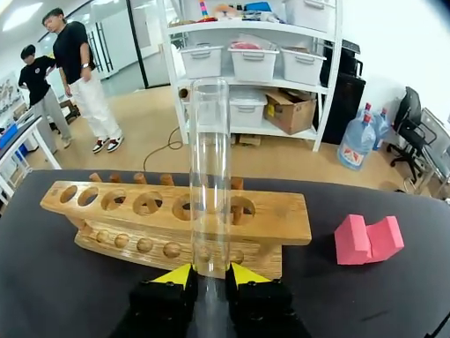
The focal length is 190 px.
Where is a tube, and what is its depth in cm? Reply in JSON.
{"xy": [209, 128], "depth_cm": 9.6}
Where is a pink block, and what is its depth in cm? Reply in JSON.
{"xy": [352, 239], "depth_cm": 14.1}
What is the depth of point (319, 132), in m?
1.276
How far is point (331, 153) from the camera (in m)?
1.387
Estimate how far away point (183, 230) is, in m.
0.103
